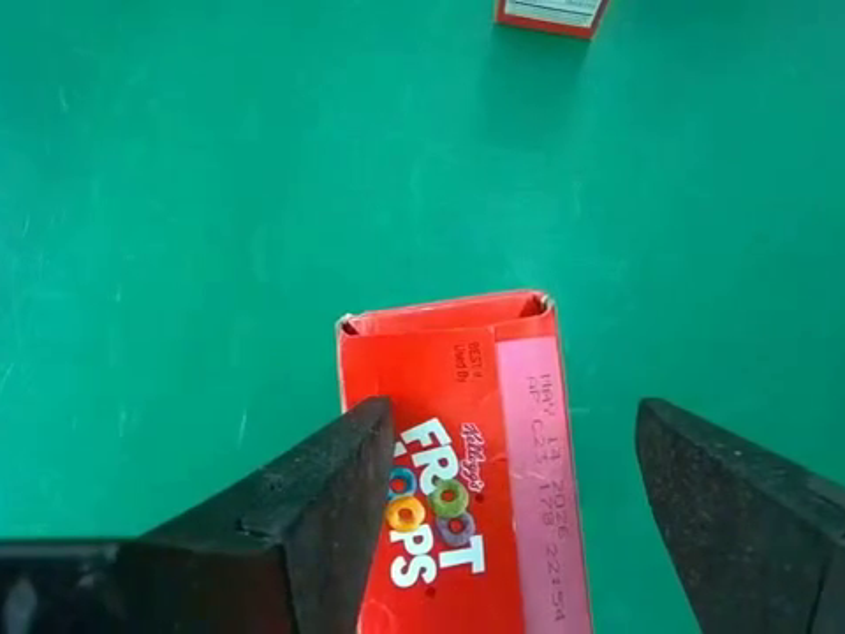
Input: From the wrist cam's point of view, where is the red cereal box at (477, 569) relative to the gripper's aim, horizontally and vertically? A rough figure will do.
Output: left 1 cm, down 2 cm
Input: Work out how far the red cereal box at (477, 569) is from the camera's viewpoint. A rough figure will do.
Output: about 10 cm
